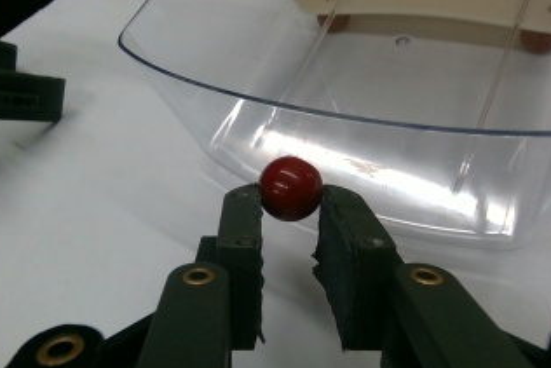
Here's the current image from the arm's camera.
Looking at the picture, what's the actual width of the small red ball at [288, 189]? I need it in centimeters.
1.5 cm
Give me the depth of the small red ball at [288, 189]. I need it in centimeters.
8.9 cm
